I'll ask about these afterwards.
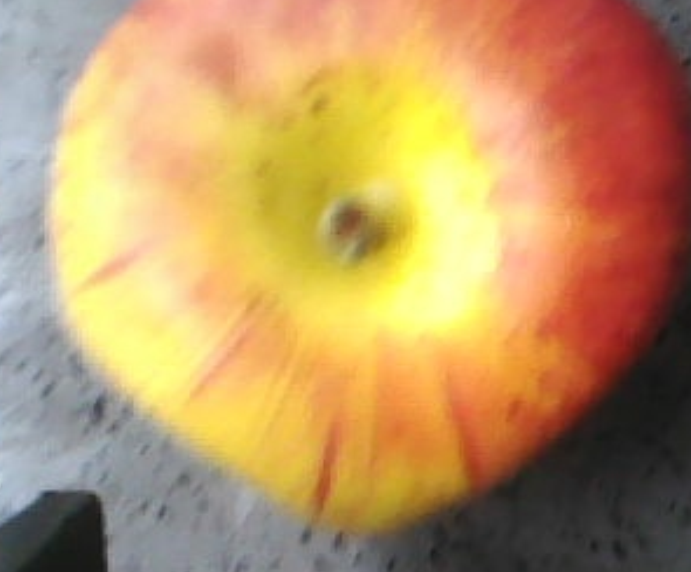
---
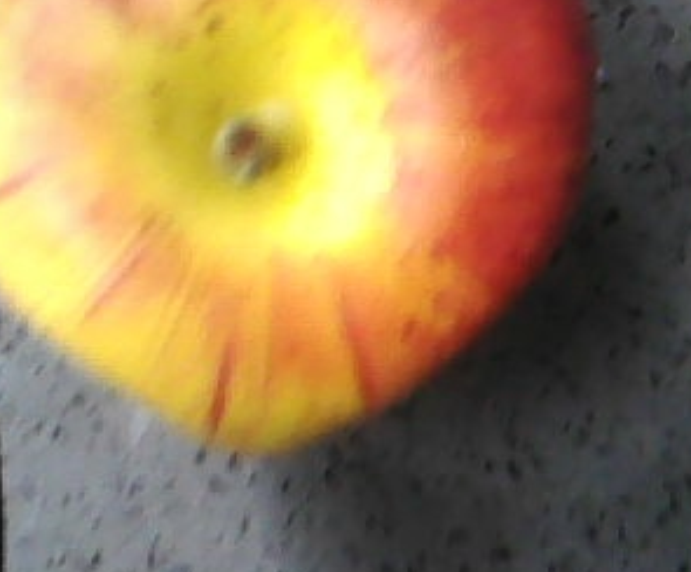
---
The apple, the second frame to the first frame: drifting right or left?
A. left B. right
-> B.
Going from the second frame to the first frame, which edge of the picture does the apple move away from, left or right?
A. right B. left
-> B.
